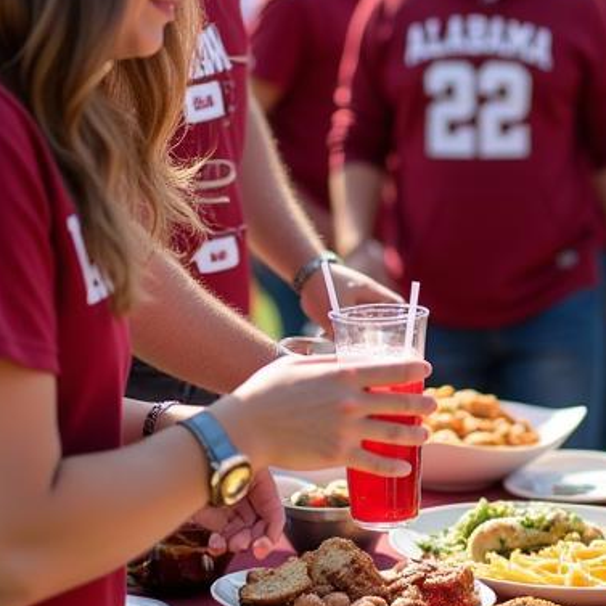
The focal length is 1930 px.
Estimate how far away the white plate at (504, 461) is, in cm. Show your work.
Edge pixels: (434, 491), (579, 407)
Actual span ≈ 34.7 cm
Span in the image = √((579 - 434)² + (491 - 407)²) = 168 px
Distance from the camera = focal length · actual span / span in the image = 1930 · 34.7 / 168 = 398.6 cm
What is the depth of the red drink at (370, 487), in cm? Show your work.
Edge pixels: (391, 384), (386, 528)
Actual span ≈ 20.8 cm
Span in the image = √((391 - 386)² + (528 - 384)²) = 144 px
Distance from the camera = focal length · actual span / span in the image = 1930 · 20.8 / 144 = 278.8 cm
